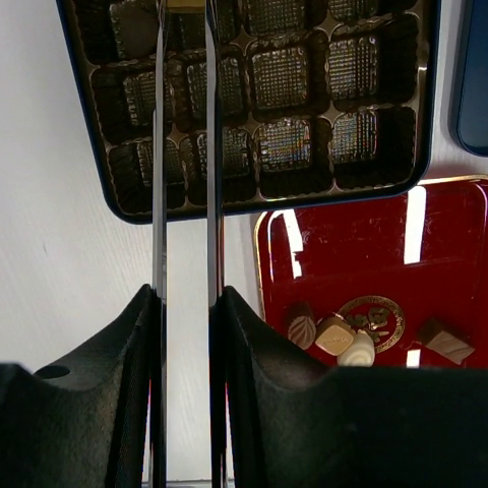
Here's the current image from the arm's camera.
1. Which border of the image, right or left, is nearer to the red tray @ (416,256)?
Right
2. If the image is split into two equal columns numbered 0 and 1 from the left, which holds the red tray @ (416,256), column 0 or column 1?
Column 1
